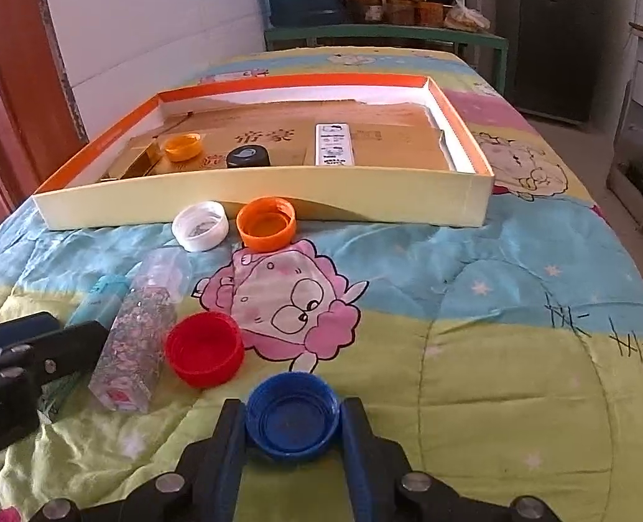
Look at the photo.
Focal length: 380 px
Distance from camera to pixel (74, 196): does it exceed 10 cm?
Answer:
yes
please estimate depth for pixel (398, 55)
Use cm.
Answer:
64.7 cm, roughly.
Would you say the blue cap at (293, 424) lies more than 7 cm from where the camera is?
Answer:
yes
From this vantage point, how far off is pixel (168, 278) in cm?
Answer:
16.3 cm, roughly.
What's the depth to pixel (415, 33) in cm?
Answer:
I'd estimate 108.3 cm.
Depth ordering question: pixel (221, 248) in front of pixel (265, 299) relative to the camera?
Answer:
no
